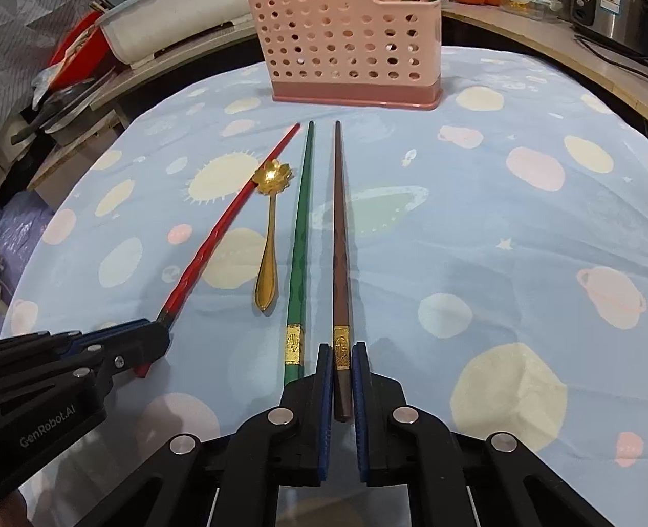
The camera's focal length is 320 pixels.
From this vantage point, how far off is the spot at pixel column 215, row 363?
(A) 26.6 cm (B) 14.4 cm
(B)
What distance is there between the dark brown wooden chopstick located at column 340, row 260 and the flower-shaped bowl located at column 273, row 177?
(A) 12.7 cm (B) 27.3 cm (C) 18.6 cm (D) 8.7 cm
(D)
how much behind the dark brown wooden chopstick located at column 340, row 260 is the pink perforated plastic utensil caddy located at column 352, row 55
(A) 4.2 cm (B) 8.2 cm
(B)
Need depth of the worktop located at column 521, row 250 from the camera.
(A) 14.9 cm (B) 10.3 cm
(A)
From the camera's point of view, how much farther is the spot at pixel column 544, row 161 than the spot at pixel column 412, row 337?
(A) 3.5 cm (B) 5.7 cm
(B)
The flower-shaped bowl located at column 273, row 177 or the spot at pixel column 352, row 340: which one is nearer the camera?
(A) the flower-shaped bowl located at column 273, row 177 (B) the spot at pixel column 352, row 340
(B)
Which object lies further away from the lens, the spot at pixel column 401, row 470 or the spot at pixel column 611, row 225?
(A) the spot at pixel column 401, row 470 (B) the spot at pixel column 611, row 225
(B)
